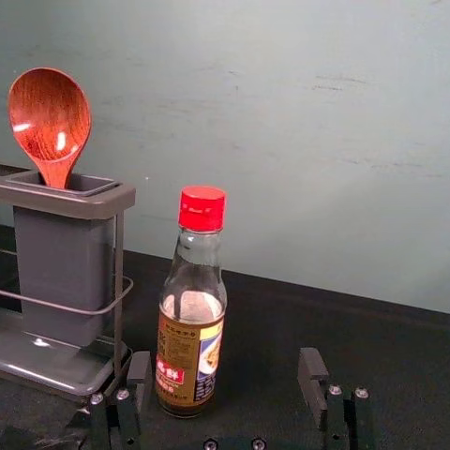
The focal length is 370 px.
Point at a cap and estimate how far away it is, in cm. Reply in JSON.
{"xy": [202, 207], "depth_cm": 22.7}
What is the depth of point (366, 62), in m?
0.676
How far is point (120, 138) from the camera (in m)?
0.837
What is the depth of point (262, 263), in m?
0.854
